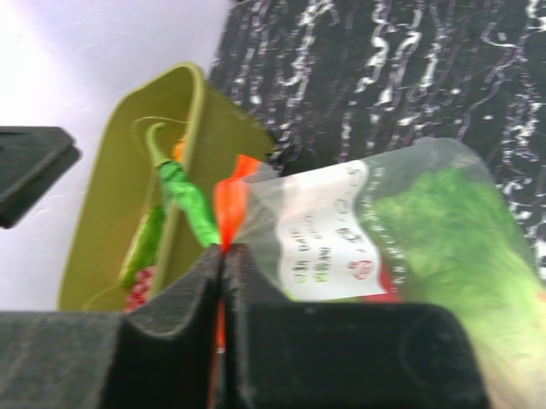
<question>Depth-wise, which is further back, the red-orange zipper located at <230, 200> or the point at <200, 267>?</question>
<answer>the red-orange zipper located at <230, 200></answer>
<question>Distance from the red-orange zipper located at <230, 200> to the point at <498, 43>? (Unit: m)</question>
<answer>0.38 meters</answer>
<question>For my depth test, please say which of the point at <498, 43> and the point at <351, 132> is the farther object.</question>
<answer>the point at <351, 132></answer>
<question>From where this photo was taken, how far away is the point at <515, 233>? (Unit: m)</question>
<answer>0.32 meters</answer>
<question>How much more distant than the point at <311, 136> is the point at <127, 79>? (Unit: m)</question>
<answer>0.16 meters</answer>
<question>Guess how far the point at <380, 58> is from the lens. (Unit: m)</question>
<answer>0.48 meters</answer>
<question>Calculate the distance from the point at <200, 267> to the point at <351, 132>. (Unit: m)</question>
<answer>0.40 meters</answer>
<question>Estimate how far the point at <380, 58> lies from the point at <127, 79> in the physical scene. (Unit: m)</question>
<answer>0.46 meters</answer>
